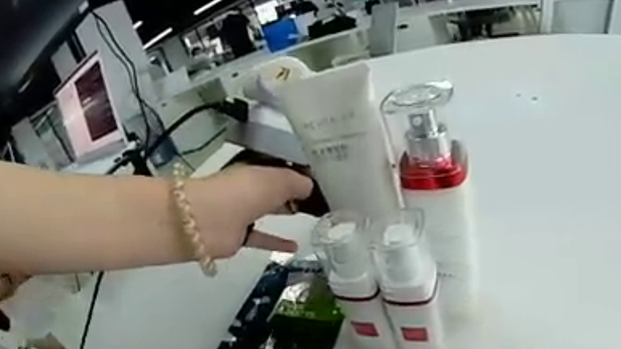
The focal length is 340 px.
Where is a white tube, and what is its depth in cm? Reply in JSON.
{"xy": [330, 110], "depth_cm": 18.8}
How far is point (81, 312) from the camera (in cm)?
44.5
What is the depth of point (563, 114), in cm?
40.1
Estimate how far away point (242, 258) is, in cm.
40.7
